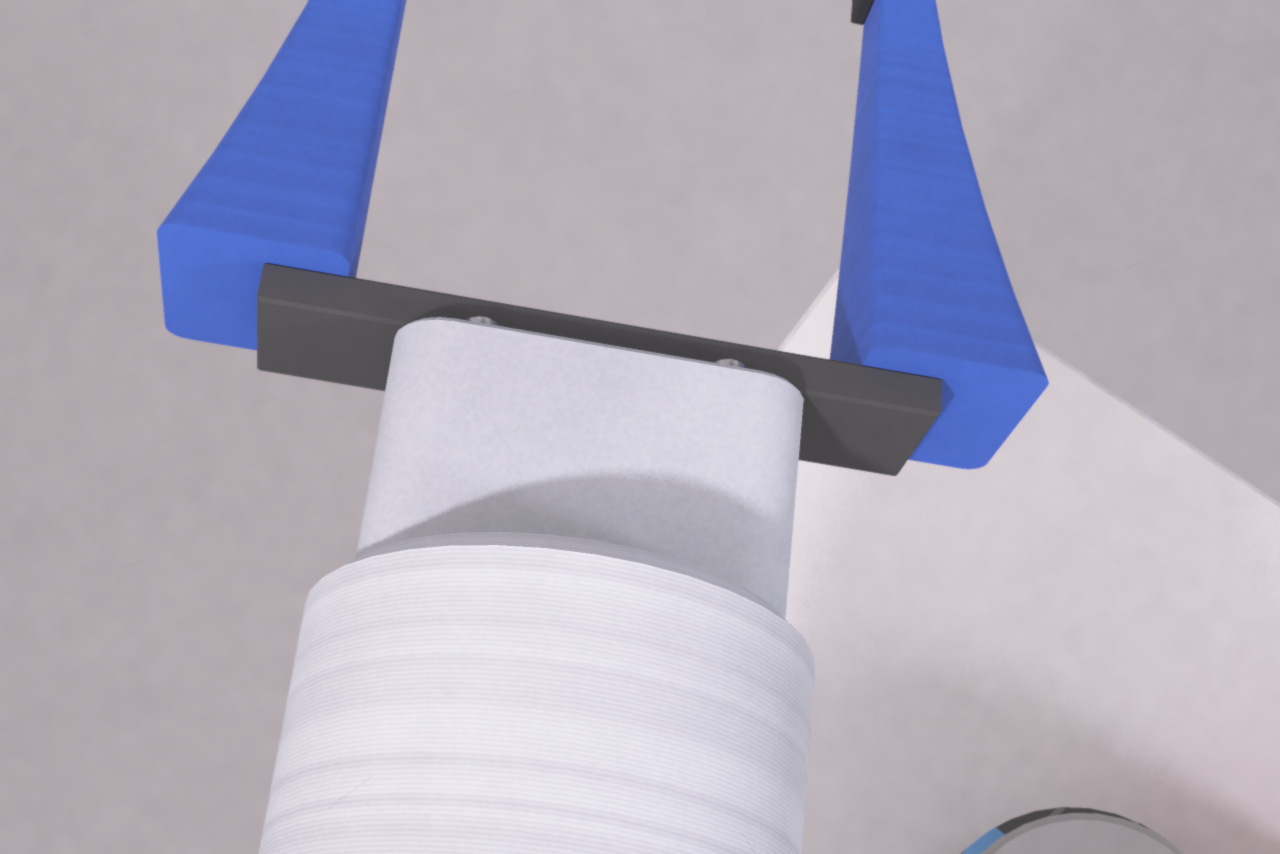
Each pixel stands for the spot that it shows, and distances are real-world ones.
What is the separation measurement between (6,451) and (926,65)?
4.567ft

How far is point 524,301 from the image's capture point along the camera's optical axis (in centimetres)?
162.4

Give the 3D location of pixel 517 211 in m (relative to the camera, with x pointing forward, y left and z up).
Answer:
(1.644, 0.095, 0.167)

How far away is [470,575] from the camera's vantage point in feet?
0.824

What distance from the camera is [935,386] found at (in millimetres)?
294

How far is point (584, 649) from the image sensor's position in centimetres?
24.6

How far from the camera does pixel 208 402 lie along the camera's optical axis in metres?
1.613

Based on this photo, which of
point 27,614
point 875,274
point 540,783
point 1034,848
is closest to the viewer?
point 540,783

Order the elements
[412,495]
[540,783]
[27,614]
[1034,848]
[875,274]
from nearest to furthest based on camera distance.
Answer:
1. [540,783]
2. [412,495]
3. [875,274]
4. [1034,848]
5. [27,614]

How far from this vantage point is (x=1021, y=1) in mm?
1673

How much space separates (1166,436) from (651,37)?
105.2 centimetres

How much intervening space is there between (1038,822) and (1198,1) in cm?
123.6

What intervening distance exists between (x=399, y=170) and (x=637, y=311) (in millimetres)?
220

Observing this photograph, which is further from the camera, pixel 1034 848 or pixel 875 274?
pixel 1034 848

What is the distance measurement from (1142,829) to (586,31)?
3.981ft

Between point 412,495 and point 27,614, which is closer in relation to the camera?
point 412,495

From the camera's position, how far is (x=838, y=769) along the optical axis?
26.10 inches

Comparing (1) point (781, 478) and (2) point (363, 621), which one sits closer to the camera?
(2) point (363, 621)

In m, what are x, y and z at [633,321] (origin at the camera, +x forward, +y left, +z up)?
(1.615, 0.005, 0.080)

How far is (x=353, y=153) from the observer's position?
0.293 meters

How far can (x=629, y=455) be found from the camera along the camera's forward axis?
27.7 cm

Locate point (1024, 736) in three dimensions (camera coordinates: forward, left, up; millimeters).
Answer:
(663, -120, -96)
